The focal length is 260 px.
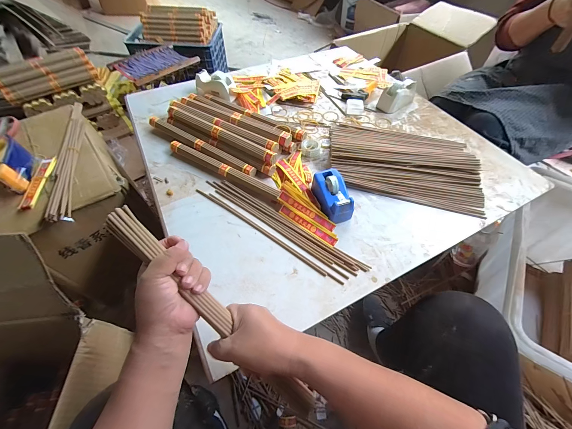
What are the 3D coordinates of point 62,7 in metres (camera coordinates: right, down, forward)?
(-1.577, -1.458, 1.821)

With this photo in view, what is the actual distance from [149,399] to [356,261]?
340 millimetres

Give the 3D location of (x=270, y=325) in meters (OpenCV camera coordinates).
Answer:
(-0.017, 0.120, 0.279)

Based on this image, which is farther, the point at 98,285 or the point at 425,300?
the point at 98,285

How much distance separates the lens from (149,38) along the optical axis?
1.303m

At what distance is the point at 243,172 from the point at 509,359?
1.737 feet

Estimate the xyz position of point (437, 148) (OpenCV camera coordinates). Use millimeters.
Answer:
(353, -155, 603)

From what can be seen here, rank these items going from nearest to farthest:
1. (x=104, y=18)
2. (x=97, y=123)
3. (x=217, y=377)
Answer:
(x=217, y=377) → (x=97, y=123) → (x=104, y=18)

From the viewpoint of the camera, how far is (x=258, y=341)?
0.269 meters

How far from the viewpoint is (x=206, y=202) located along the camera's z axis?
20.75 inches

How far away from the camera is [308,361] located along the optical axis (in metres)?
0.258

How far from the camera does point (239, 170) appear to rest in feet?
1.809

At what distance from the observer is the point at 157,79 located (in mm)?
1087

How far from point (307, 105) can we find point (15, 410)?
3.354ft

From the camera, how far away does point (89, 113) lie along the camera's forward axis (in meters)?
1.059

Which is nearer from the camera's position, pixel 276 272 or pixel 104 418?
pixel 104 418

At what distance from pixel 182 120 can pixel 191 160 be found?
0.118 meters

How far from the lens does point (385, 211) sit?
52.3 centimetres

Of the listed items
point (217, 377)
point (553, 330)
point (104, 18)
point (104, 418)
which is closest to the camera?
point (104, 418)

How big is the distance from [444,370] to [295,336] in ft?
0.828

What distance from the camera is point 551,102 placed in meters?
0.689

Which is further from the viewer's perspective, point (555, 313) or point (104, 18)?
point (104, 18)

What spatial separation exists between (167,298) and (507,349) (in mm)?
451
